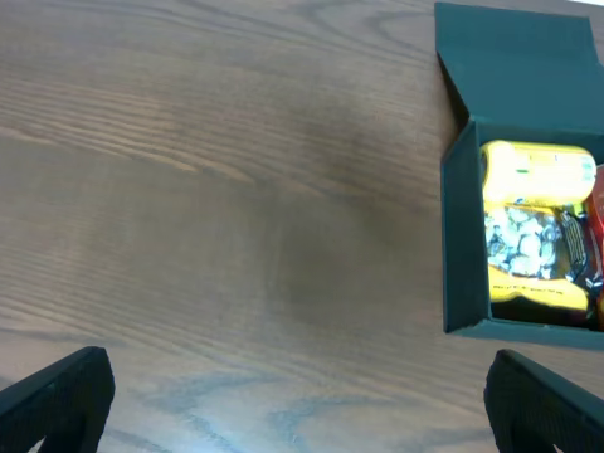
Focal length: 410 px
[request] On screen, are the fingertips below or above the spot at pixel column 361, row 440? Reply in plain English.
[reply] In the photo, the fingertips are above the spot at pixel column 361, row 440.
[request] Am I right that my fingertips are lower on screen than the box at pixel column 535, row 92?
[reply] Yes.
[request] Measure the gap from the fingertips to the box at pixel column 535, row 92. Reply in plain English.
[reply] Distance from the fingertips to the box at pixel column 535, row 92: 44.3 centimetres.
